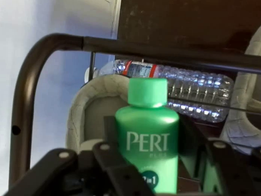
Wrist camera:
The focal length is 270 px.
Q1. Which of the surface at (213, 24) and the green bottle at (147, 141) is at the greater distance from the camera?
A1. surface at (213, 24)

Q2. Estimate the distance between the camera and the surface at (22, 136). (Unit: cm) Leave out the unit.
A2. 17.9

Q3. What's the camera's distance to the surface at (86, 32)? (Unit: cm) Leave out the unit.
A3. 100.1

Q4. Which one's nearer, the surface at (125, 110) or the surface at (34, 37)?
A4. surface at (125, 110)

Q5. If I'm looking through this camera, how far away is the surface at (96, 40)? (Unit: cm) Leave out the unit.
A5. 24.9

